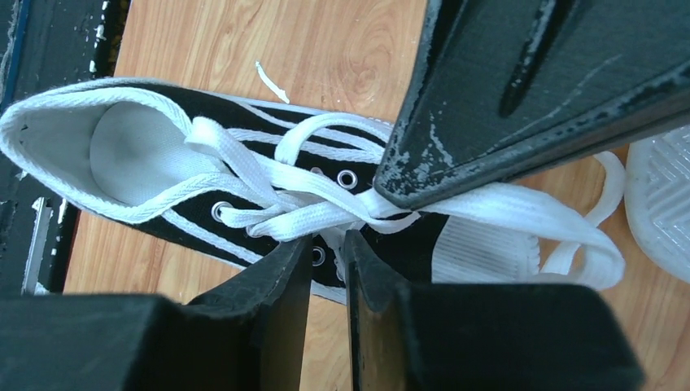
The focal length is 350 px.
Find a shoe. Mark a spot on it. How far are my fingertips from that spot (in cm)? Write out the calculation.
Where the fingertips would meet: at (327, 235), depth ≈ 14.9 cm
Shoe: at (171, 138), depth ≈ 18.6 cm
Ahead = object depth - fingertip depth = 18.6 - 14.9 = 3.7 cm
Right of the fingertips ≈ -8.5 cm
Down from the fingertips ≈ -4.8 cm
Distance = √(ahead² + right² + down²) = √(3.7² + (-8.5)² + (-4.8)²) = 10.4 cm
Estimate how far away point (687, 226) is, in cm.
14.4
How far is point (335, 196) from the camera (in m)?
0.11
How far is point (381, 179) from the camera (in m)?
0.09
